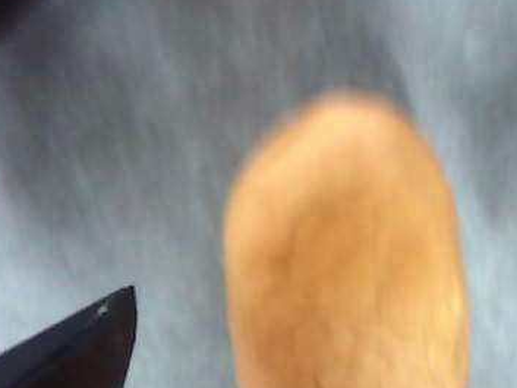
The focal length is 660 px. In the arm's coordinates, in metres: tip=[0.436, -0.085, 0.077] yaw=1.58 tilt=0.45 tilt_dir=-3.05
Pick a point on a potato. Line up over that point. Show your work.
Potato: at (349, 297)
Spot straight below the gripper: (344, 304)
Error right in the picture ≈ 0.000 m
Error up in the picture ≈ 0.001 m
Picture right, in the arm's axes = (cos(yaw), sin(yaw)) = (cos(1.58), sin(1.58)) = (-0.009, 1.000)
Picture up, in the arm's axes = (-sin(yaw), cos(yaw)) = (-1.000, -0.009)
Move = error right × picture right + error up × picture up = 0.000 × (-0.009, 1.000) + 0.001 × (-1.000, -0.009) = (-0.001, 0.000) m
Goal = tip + move = (0.436, -0.085) + (-0.001, 0.000) = (0.435, -0.085) m
Distance to move = √((-0.001)² + 0.000²) = 0.001 m
Lined up to begin with (within 0.02 m)? 0.001 < 0.02, so yes
